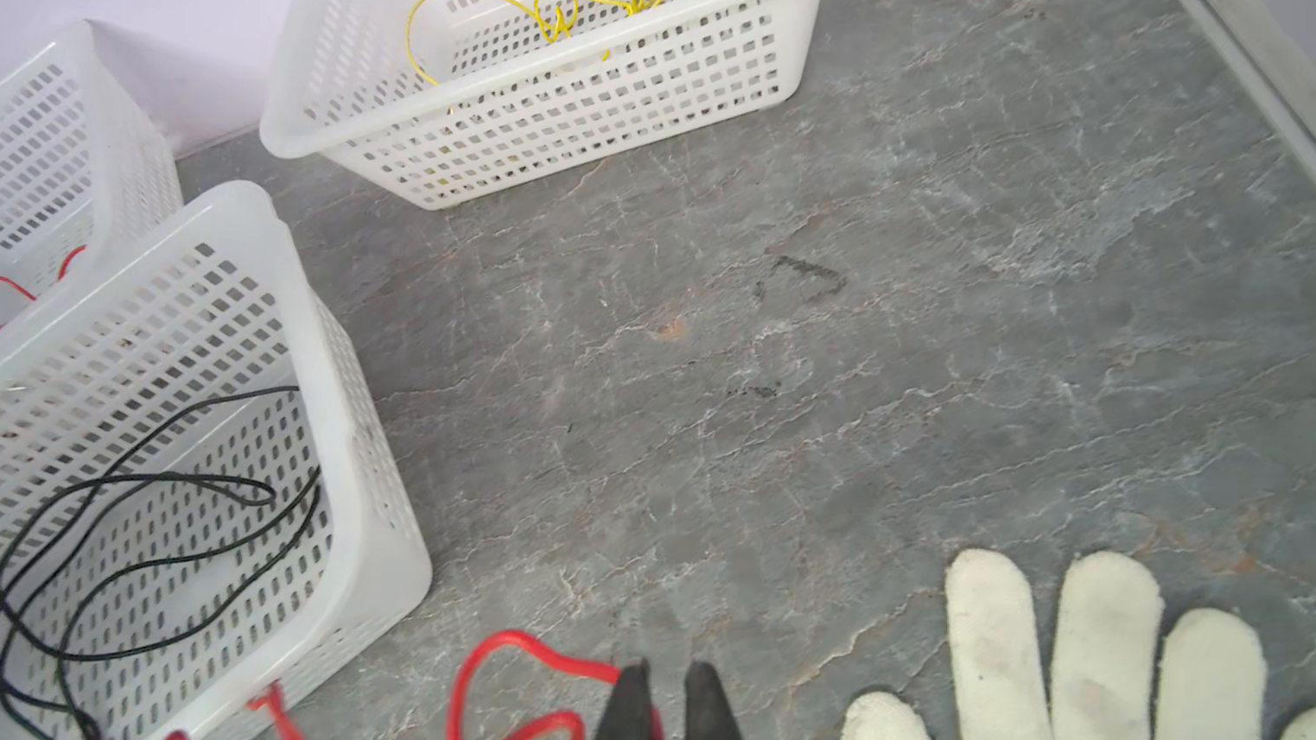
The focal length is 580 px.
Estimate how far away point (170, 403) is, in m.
0.374
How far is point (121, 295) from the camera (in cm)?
33.0
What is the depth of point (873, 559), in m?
0.255
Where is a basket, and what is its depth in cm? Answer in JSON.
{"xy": [533, 107], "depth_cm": 33.2}
